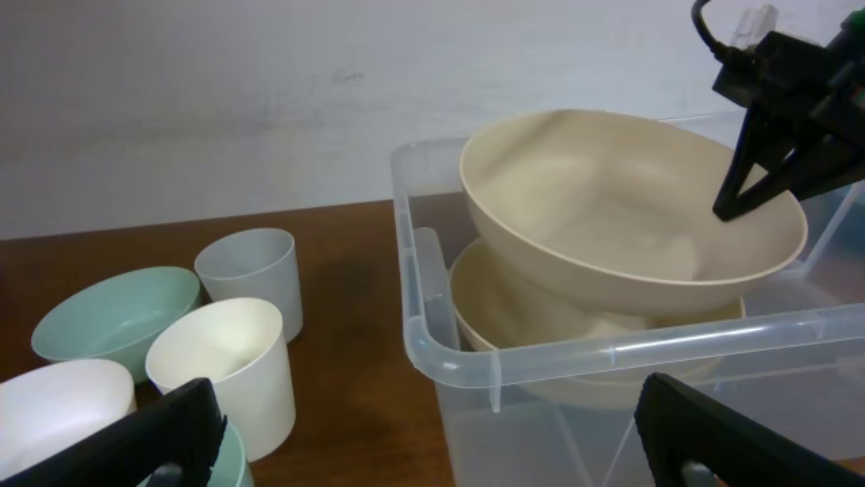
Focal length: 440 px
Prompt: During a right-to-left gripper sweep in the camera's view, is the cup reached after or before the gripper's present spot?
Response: after

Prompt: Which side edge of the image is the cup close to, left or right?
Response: left

